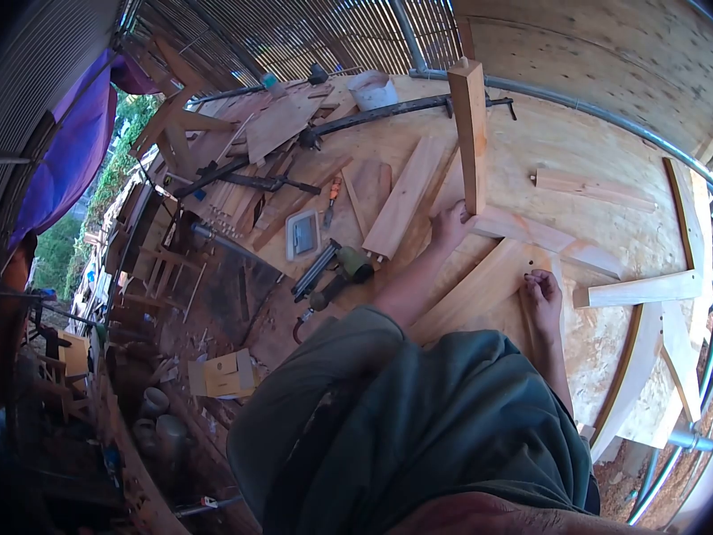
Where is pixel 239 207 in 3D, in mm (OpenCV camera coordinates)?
(-440, -220, 944)

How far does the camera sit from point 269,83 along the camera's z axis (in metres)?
1.089

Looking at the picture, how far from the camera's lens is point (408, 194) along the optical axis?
704 mm

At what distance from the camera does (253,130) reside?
0.976m

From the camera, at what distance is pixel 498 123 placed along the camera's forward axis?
27.44 inches

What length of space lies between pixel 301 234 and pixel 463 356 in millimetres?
702

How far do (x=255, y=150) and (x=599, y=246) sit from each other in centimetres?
110.8

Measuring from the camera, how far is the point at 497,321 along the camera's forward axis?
0.565 metres

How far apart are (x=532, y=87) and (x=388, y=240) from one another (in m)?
0.734

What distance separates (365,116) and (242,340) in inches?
64.79

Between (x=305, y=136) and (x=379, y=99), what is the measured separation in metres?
0.290

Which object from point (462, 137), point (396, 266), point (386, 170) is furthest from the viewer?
point (386, 170)

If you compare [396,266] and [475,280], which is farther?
[396,266]

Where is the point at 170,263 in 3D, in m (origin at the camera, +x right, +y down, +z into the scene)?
(-1.715, -0.016, 2.105)

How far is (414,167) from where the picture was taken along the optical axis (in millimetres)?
730

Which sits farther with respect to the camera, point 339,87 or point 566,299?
point 339,87

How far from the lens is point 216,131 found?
1.413 meters

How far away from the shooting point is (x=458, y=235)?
0.591 metres

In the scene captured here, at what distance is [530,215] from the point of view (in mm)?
584

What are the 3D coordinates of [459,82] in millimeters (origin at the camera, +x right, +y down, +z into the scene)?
(135, -242, 282)

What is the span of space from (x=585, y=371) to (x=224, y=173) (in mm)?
1362

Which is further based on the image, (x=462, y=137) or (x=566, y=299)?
(x=566, y=299)

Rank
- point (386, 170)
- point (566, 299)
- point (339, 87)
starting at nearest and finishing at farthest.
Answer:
point (566, 299) → point (386, 170) → point (339, 87)
